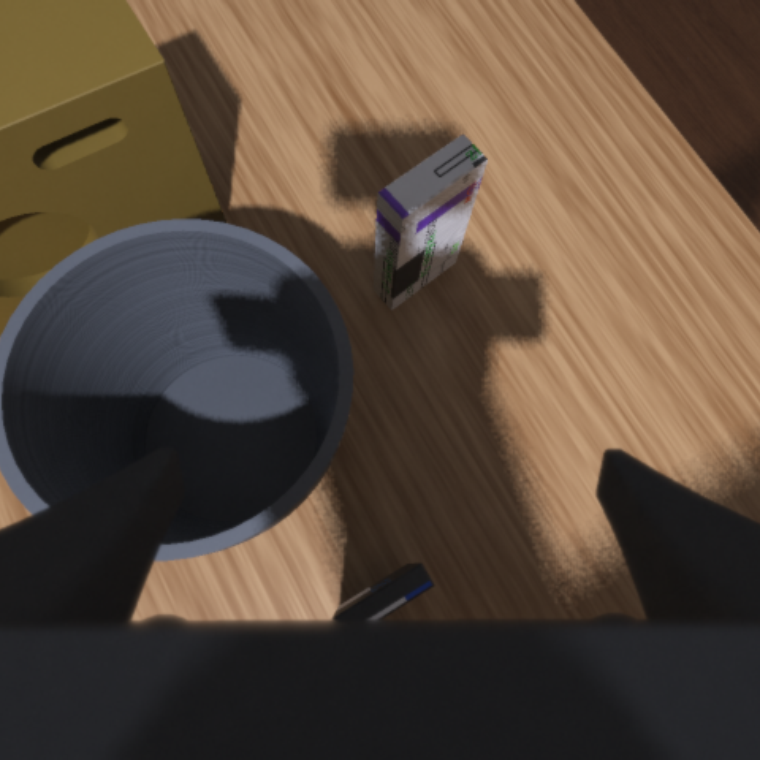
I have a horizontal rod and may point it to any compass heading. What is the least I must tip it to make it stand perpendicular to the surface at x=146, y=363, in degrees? 10°
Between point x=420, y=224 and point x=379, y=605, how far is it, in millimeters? 139 millimeters
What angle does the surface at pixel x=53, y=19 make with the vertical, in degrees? 90°
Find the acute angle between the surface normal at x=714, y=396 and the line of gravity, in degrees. 0°
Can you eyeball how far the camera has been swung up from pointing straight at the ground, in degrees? 17°
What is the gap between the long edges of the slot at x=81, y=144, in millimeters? 12 millimeters
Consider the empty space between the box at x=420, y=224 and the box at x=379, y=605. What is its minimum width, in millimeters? 119 millimeters
